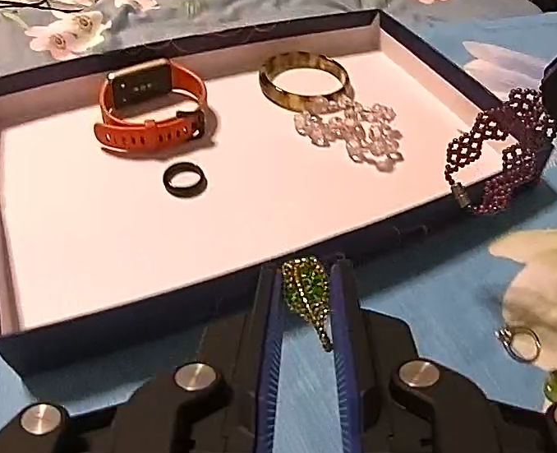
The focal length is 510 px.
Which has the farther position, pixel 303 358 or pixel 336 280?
pixel 303 358

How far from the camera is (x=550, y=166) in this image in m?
0.30

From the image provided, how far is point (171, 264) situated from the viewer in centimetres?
23.1

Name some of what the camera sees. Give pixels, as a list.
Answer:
- purple beaded bracelet (503,151)

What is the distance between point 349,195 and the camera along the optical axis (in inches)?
10.61

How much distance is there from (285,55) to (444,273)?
0.641ft

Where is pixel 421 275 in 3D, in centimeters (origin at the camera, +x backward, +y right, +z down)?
(-23.6, 6.8, 2.5)

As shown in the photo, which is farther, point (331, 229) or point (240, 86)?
point (240, 86)

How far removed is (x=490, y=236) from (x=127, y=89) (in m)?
0.23

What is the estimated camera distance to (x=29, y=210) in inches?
9.58

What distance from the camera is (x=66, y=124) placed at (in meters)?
0.29

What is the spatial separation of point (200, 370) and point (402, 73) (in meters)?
0.33

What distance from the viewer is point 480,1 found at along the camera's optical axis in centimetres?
68.2

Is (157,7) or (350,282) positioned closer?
(350,282)

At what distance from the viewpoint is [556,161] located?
302mm

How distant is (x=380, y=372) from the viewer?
0.09 meters

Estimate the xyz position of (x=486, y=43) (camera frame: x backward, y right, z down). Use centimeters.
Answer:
(-41.3, 19.1, -16.3)

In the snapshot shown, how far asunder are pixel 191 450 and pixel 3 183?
236 millimetres
